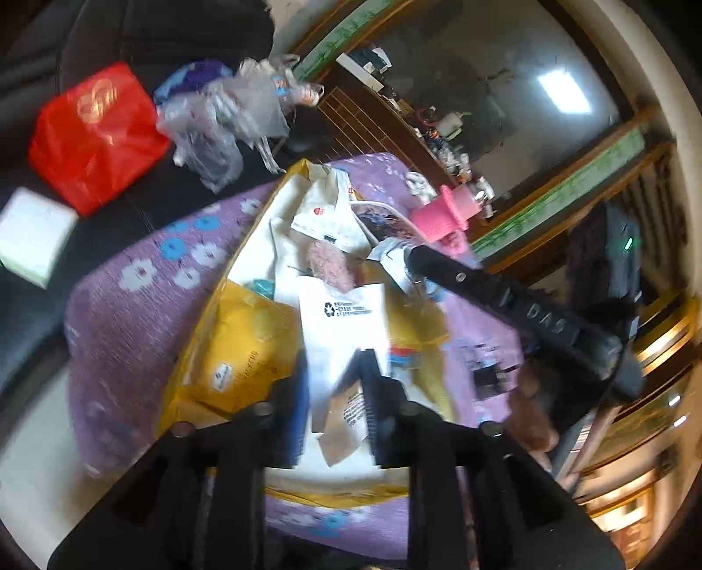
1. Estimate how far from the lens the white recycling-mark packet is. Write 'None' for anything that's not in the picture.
Looks like 12.7 cm.
